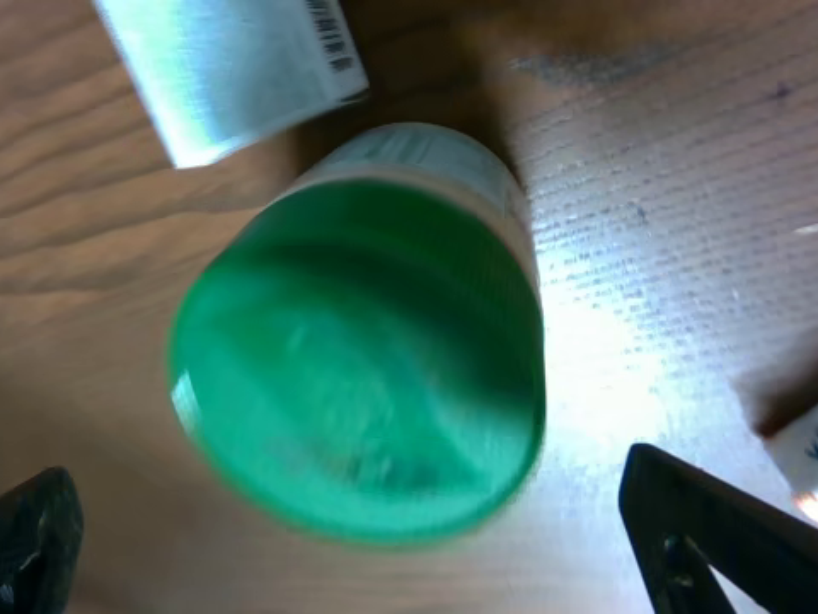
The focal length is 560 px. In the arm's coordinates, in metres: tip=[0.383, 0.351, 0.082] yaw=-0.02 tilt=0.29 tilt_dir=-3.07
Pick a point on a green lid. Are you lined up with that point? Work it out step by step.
Green lid: pixel (358, 357)
Going straight down, the gripper lands at: (345, 480)
Offset right in the picture ≈ 0.002 m
Offset up in the picture ≈ 0.028 m
Picture right, in the arm's axes = (cos(yaw), sin(yaw)) = (cos(-0.02), sin(-0.02)) = (1.000, -0.020)
Picture up, in the arm's axes = (-sin(yaw), cos(yaw)) = (0.020, 1.000)
Move = offset right × picture right + offset up × picture up = 0.002 × (1.000, -0.020) + 0.028 × (0.020, 1.000) = (0.003, 0.028) m
New position = tip + move = (0.383, 0.351) + (0.003, 0.028) = (0.386, 0.379) m
Distance to move = √(0.003² + 0.028²) = 0.028 m
Lined up (within 0.02 m)? 0.028 ≥ 0.02, so no
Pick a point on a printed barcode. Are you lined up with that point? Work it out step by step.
Printed barcode: pixel (333, 33)
Going straight down, the gripper lands at: (345, 480)
Offset right in the picture ≈ -0.022 m
Offset up in the picture ≈ 0.074 m
Picture right, in the arm's axes = (cos(yaw), sin(yaw)) = (cos(-0.02), sin(-0.02)) = (1.000, -0.020)
Picture up, in the arm's axes = (-sin(yaw), cos(yaw)) = (0.020, 1.000)
Move = offset right × picture right + offset up × picture up = -0.022 × (1.000, -0.020) + 0.074 × (0.020, 1.000) = (-0.021, 0.074) m
New position = tip + move = (0.383, 0.351) + (-0.021, 0.074) = (0.362, 0.425) m
Distance to move = √((-0.021)² + 0.074²) = 0.077 m
Lined up (within 0.02 m)? 0.077 ≥ 0.02, so no
